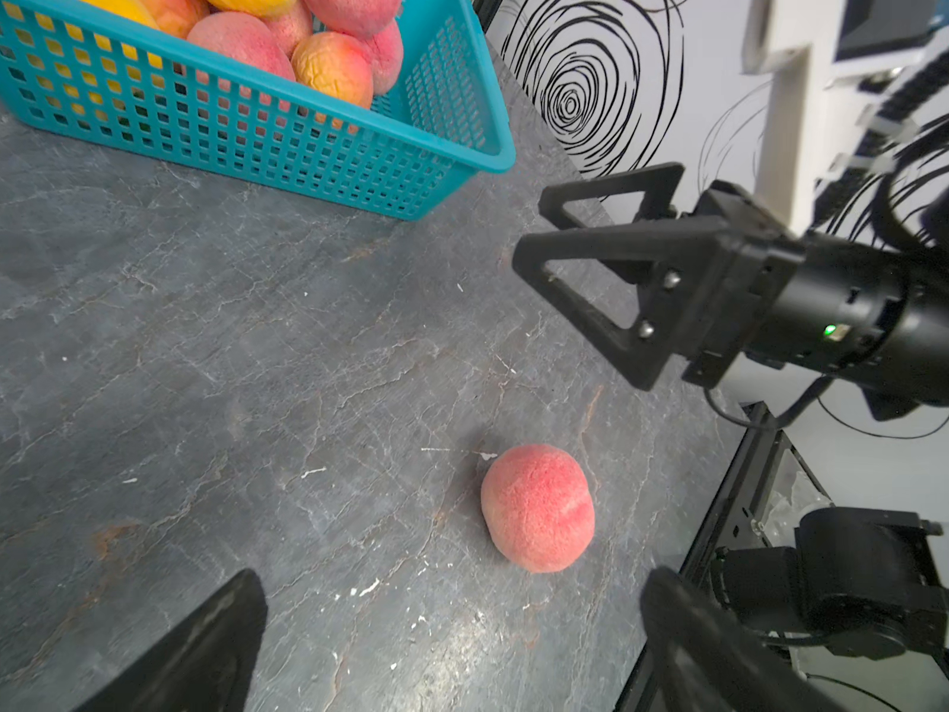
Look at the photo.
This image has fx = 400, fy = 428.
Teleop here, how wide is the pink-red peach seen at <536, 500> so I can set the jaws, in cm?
7.0
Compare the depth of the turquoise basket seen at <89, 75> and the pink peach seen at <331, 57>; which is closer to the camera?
turquoise basket
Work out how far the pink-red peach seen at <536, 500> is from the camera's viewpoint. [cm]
24.9
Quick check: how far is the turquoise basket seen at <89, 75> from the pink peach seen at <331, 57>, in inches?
6.3
